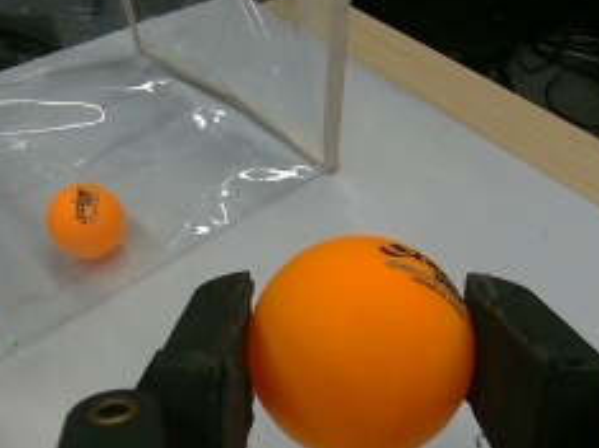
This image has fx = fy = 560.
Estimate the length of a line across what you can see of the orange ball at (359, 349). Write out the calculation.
Real span ≈ 3.5 cm
Edges: (281, 428), (440, 270)
Apparent span = √((440 − 281)² + (428 − 270)²) = 224 px
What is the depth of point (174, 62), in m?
0.424
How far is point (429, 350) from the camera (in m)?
0.078
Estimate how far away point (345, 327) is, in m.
0.077
